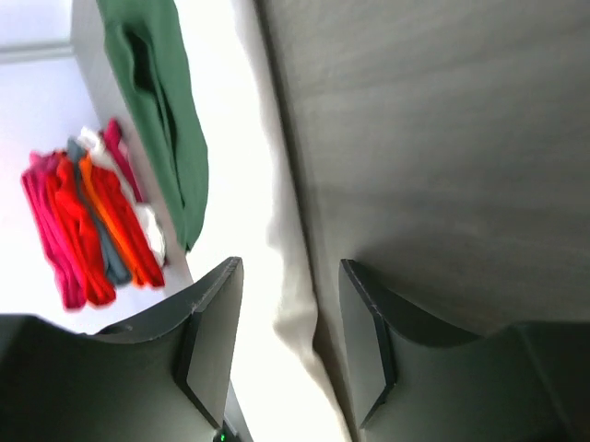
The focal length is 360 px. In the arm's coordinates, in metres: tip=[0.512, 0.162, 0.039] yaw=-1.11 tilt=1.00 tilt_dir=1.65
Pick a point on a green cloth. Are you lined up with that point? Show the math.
Green cloth: at (144, 46)
Going straight down, the gripper lands at: (327, 247)
Error right in the image ≈ -0.184 m
Error up in the image ≈ 0.066 m
Image right, in the arm's axes = (cos(yaw), sin(yaw)) = (cos(-1.11), sin(-1.11)) = (0.445, -0.896)
Image up, in the arm's axes = (-sin(yaw), cos(yaw)) = (0.896, 0.445)
Move = error right × image right + error up × image up = -0.184 × (0.445, -0.896) + 0.066 × (0.896, 0.445) = (-0.023, 0.194) m
Goal = tip + move = (0.512, 0.162) + (-0.023, 0.194) = (0.489, 0.356) m
Distance to move = √((-0.023)² + 0.194²) = 0.195 m
Lined up (within 0.02 m)? 0.195 ≥ 0.02, so no
